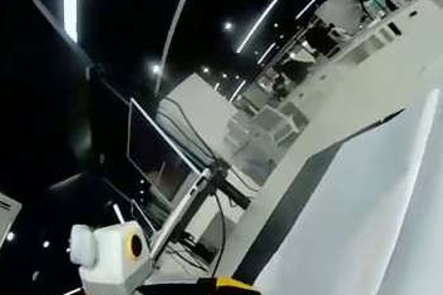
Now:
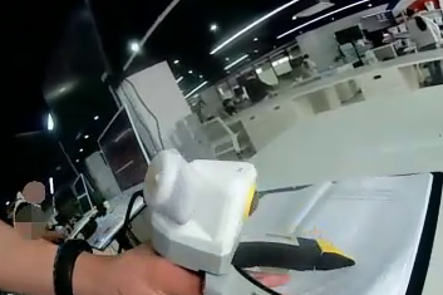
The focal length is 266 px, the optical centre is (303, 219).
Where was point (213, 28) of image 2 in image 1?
[228, 27]
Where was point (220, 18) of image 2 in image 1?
[230, 15]
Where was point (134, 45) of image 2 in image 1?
[156, 68]
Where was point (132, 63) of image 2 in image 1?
[161, 86]
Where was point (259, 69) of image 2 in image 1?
[291, 53]
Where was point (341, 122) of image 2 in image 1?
[403, 48]
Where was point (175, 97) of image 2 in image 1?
[217, 103]
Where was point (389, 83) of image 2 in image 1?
[427, 17]
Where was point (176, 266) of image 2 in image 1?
moved
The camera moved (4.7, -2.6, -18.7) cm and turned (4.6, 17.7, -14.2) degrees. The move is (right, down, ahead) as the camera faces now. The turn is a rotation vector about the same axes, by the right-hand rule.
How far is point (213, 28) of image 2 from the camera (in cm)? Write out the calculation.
Match in image 1: (228, 27)
Lens distortion: too large to triangulate
Estimated depth ≈ 388.6 cm
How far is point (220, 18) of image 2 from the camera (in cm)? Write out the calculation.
Match in image 1: (230, 15)
Lens distortion: too large to triangulate
Estimated depth ≈ 367.2 cm
